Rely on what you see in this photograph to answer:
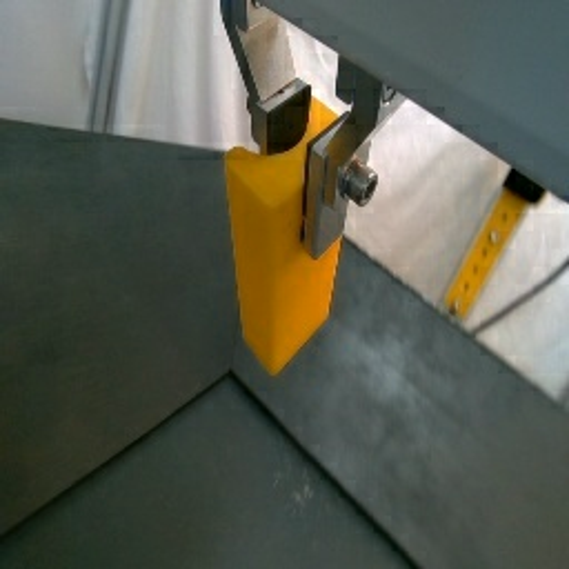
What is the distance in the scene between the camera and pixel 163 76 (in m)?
0.718

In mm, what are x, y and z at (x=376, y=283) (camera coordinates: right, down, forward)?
(127, -3, 449)

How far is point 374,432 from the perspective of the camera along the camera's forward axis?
1.260 feet

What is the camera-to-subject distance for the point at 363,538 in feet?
1.136

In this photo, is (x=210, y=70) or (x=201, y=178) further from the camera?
(x=210, y=70)

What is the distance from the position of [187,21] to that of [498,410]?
0.705 m

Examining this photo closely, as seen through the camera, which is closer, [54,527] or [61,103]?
[54,527]

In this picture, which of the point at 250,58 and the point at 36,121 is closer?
the point at 250,58

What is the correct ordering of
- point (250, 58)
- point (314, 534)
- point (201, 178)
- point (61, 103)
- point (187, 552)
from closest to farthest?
point (250, 58) < point (187, 552) < point (314, 534) < point (201, 178) < point (61, 103)

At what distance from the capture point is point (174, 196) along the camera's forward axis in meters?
0.374

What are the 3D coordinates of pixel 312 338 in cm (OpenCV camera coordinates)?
(4.2, 4.8, 42.7)

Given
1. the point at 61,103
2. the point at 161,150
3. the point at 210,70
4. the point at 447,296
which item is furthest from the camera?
the point at 61,103

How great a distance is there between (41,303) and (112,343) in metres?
0.060

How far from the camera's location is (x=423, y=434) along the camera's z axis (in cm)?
38.0

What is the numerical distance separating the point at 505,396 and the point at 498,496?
0.083 meters

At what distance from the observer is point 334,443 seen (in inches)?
15.06

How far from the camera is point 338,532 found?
13.36 inches

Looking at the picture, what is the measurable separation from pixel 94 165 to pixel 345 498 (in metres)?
0.348

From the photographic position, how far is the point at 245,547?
29.0cm

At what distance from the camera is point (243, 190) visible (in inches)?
4.98

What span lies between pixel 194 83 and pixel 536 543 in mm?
736

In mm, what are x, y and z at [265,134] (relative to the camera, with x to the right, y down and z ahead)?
(-4, -40, 122)

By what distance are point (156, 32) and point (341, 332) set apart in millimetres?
608
